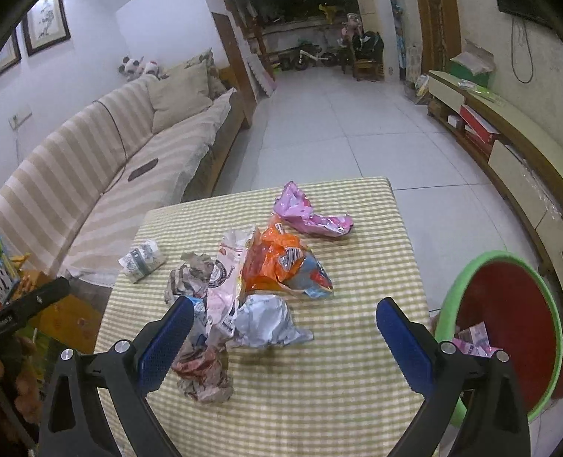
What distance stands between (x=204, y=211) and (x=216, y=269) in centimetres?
19.6

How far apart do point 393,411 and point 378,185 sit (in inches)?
13.69

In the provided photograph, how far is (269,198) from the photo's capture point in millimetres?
412

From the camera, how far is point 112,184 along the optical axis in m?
0.906

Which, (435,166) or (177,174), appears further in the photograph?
(435,166)

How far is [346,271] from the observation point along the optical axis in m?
0.285

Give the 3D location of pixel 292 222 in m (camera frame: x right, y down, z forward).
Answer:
(0.017, -0.010, 0.338)

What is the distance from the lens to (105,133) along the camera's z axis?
0.894 metres

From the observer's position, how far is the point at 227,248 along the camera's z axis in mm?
297

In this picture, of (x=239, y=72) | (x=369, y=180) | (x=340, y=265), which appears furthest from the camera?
(x=239, y=72)

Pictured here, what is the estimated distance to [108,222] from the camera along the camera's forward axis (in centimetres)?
65.7

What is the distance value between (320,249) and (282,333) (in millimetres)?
139

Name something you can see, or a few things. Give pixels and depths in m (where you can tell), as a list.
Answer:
- red bin (506, 316)
- tabletop (339, 375): 0.201 m

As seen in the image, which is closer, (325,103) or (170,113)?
(170,113)

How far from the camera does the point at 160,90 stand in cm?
121.5

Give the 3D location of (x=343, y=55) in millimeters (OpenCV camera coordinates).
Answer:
(909, -2610, 2589)

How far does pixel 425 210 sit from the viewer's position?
2.795 ft

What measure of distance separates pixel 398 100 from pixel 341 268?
2173 millimetres
